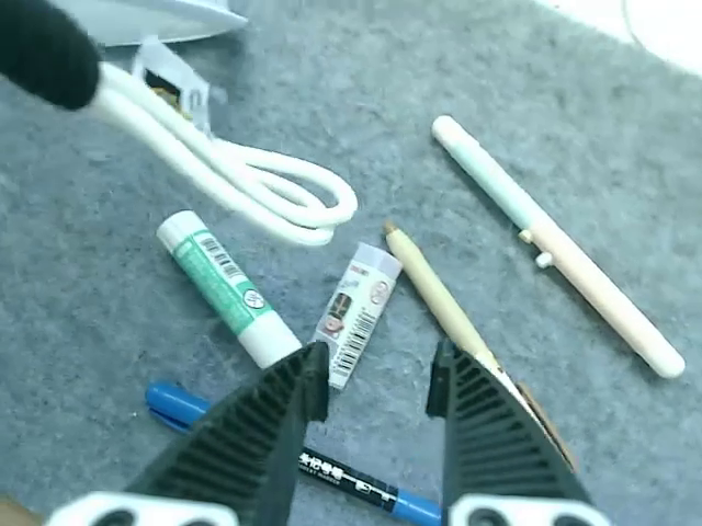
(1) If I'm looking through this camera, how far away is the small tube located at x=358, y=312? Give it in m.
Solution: 0.202 m.
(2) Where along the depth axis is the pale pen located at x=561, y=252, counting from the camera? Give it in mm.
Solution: 206 mm.
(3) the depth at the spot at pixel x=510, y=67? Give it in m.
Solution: 0.231 m.
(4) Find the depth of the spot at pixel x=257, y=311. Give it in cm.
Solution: 20.7 cm.
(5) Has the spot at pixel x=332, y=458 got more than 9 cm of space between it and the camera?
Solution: Yes.
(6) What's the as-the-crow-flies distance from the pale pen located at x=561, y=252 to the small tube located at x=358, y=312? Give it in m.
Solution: 0.088 m.
